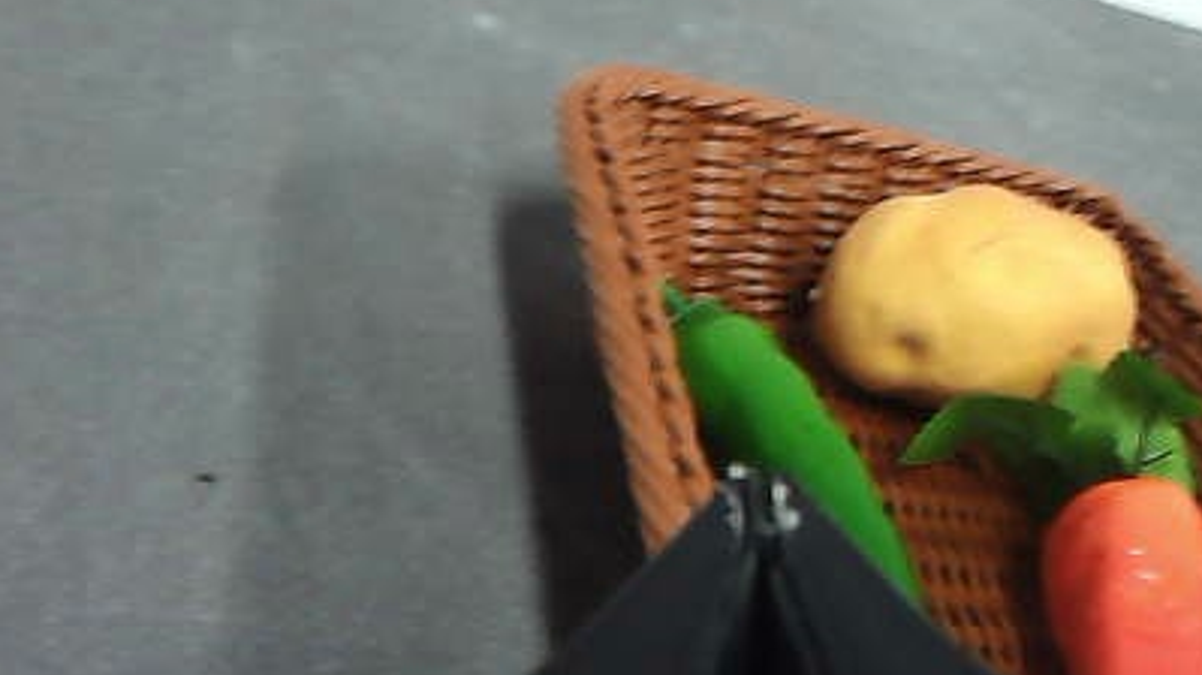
### If you slide a sheet of paper up over the printed photo from its bottom edge, which of the long green chilli pepper at x=760, y=408 or the carrot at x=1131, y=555 gets hidden first?
the carrot

### Of the two upright gridlines in a rule-of-thirds overlay, which one, left or right, is closer to the yellow-brown potato?
right

### To shift the view from the long green chilli pepper at x=760, y=408 toward the yellow-brown potato, should the camera pan right or left?
right

### Would light from a torch held at the carrot have to travel right or left across the picture to reach the long green chilli pepper at x=760, y=408?
left

### Suppose a haze effect is added that grows stronger toward the bottom of the picture; which of the long green chilli pepper at x=760, y=408 or the carrot looks hazier?
the carrot

